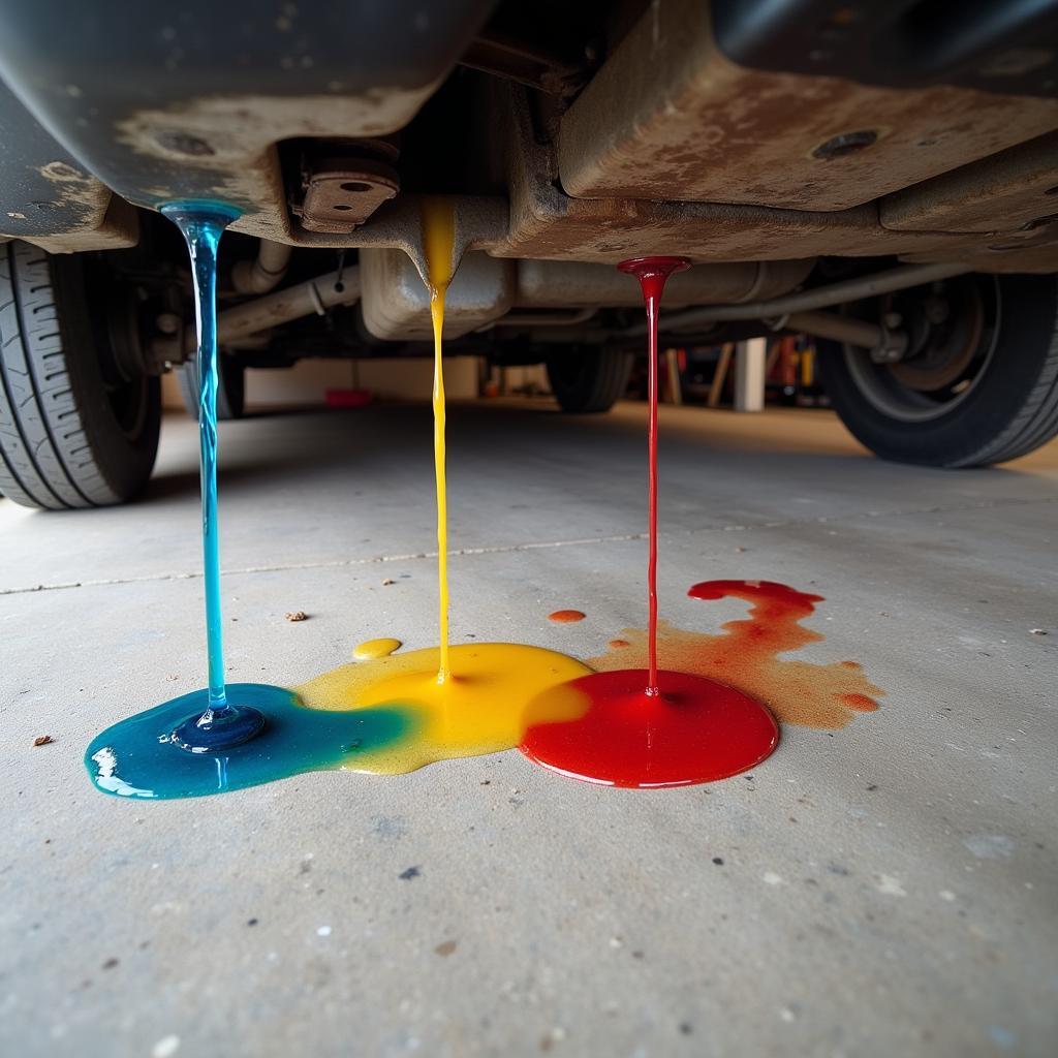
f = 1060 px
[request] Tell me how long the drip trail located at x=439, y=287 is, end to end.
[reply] 299 mm
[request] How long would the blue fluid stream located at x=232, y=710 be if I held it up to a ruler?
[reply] 290 mm
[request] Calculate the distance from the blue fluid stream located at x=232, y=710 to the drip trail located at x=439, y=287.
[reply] 296 mm
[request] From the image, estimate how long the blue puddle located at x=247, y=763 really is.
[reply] 163 mm
